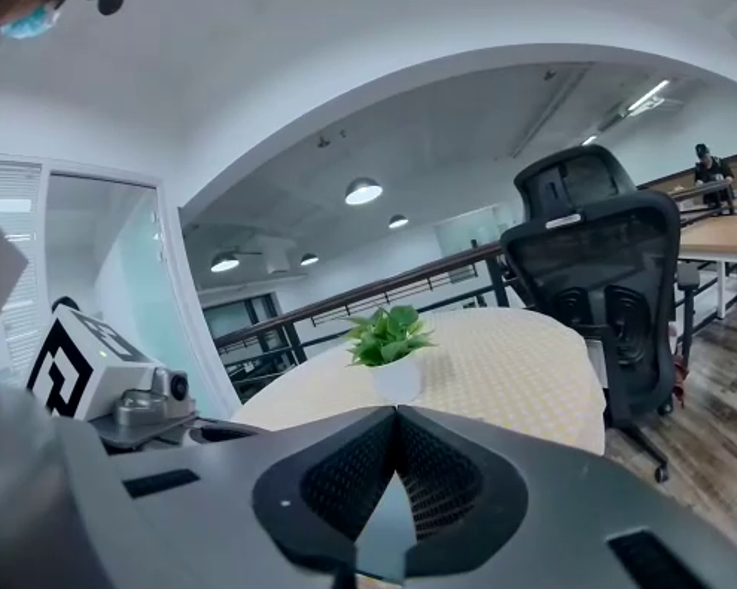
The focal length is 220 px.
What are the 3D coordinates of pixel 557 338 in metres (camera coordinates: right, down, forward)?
(0.406, 0.096, 0.382)

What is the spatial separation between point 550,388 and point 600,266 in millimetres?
410

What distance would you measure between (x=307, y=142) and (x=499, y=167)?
431.5cm

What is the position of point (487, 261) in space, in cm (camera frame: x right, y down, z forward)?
(63.3, -18.3, 109.1)

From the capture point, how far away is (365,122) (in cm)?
279.7

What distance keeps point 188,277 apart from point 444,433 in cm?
207.8

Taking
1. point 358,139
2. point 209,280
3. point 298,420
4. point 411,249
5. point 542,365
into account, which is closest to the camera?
point 542,365

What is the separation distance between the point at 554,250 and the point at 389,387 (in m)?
0.57

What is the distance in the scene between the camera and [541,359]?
0.35 metres

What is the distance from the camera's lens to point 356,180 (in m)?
2.77

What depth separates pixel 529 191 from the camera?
1.709 ft

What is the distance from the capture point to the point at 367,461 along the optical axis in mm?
80

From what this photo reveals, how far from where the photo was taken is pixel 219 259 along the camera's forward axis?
367.1 cm

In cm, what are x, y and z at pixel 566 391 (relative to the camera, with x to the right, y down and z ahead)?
(29.1, 14.7, 24.3)

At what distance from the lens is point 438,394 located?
1.288ft

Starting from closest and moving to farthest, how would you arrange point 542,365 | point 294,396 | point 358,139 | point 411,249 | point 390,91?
point 542,365, point 294,396, point 390,91, point 358,139, point 411,249

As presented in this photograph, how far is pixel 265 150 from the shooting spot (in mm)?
1402

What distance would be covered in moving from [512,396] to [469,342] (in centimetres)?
27.0

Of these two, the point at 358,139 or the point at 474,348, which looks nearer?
the point at 474,348

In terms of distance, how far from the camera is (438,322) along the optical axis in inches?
33.60

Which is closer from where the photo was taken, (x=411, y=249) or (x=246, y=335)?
(x=246, y=335)

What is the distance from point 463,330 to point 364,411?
0.64 metres

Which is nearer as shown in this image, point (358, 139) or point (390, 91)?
point (390, 91)
